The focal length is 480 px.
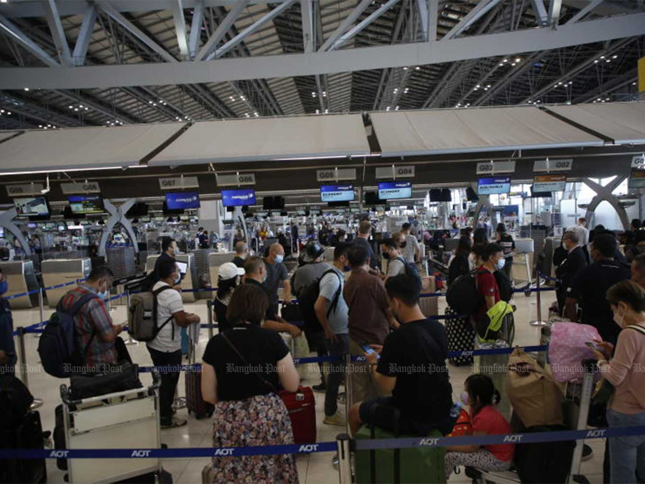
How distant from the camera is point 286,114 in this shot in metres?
30.0

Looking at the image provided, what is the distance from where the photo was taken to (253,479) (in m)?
2.89

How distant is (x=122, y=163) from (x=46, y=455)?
4071 mm

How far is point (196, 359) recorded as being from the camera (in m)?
7.46

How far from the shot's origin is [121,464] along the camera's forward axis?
11.7 ft

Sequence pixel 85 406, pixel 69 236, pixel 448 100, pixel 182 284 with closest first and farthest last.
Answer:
pixel 85 406
pixel 182 284
pixel 448 100
pixel 69 236

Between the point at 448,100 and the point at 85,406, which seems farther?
the point at 448,100

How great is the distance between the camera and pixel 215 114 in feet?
82.0

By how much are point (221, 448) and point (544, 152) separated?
9.92 meters

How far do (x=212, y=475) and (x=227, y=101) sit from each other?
2176cm

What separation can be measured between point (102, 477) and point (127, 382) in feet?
2.20

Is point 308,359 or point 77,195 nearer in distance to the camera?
point 308,359

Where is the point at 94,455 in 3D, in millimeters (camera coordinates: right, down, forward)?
(-1466, 1371, 3112)

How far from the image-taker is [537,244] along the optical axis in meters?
16.7

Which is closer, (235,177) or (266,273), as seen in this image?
(266,273)

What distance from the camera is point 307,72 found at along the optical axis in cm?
1113

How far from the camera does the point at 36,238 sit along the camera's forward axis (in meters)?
29.4

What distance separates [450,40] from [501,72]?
503 inches

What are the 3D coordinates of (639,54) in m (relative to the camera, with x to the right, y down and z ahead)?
(12.57, -7.40, 18.41)

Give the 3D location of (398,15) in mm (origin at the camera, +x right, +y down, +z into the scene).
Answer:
(2552, -7612, 15898)

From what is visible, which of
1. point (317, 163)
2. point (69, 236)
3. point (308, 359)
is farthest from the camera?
point (69, 236)

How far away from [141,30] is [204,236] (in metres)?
8.85

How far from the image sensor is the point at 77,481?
135 inches
